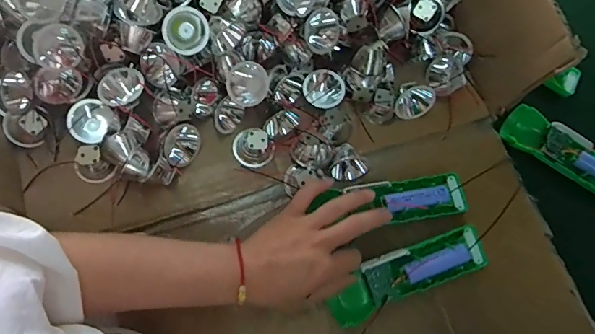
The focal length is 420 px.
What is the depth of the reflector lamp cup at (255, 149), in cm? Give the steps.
Edges: (231, 148), (274, 148)
Actual size: about 4.6 cm
Apparent size = 274 - 231 = 43 px
Distance = focal length * actual size / apparent size = 420 * 4.6 / 43 = 44.9 cm
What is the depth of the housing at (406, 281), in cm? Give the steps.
Edges: (328, 309), (479, 239)
Actual size: about 16.1 cm
Apparent size = sqrt((479 - 328)^2 + (309 - 239)^2) = 166 px
Distance = focal length * actual size / apparent size = 420 * 16.1 / 166 = 40.7 cm
